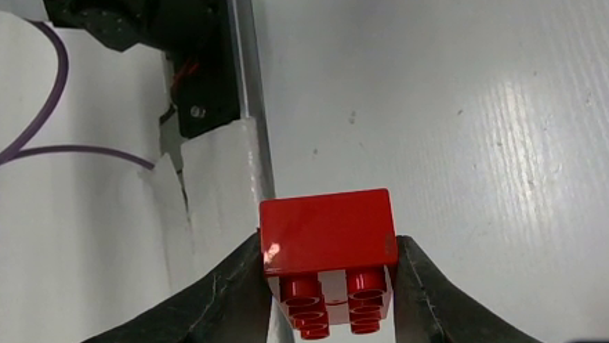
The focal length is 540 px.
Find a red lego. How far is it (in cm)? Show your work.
Position in the image: (330, 253)
Endpoints: (265, 272), (397, 259)
Span in pixels = sqrt((397 - 265)^2 + (272 - 259)^2) = 133 px
Actual span: about 3.0 cm
Depth = focal length * actual span / span in pixels = 540 * 3.0 / 133 = 12.2 cm
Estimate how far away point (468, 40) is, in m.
0.34
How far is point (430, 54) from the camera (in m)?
0.36
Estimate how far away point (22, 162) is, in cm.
70.3
